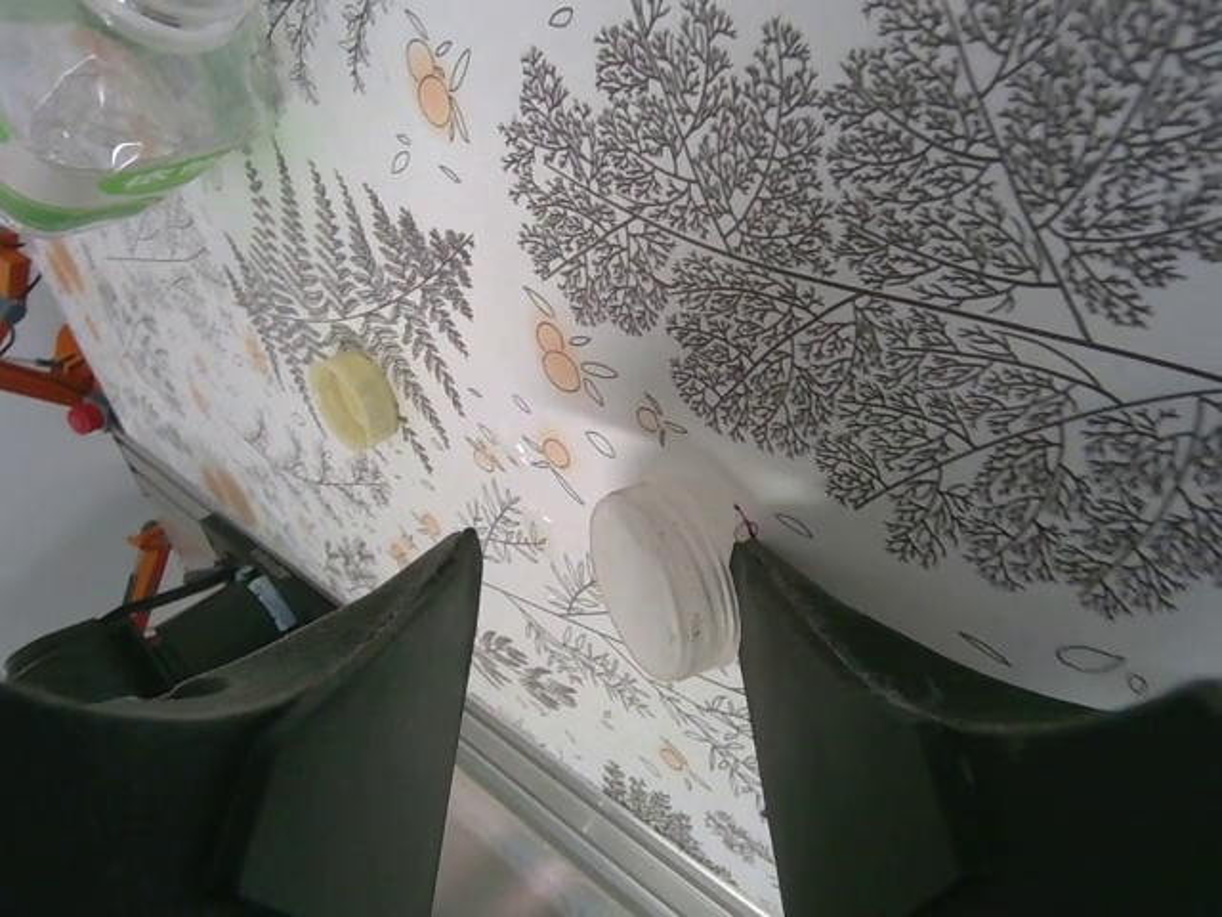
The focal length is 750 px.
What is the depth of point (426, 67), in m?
0.148
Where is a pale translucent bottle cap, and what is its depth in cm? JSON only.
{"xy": [659, 545], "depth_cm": 14.7}
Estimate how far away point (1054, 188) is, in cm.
8.5
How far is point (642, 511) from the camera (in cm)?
14.9
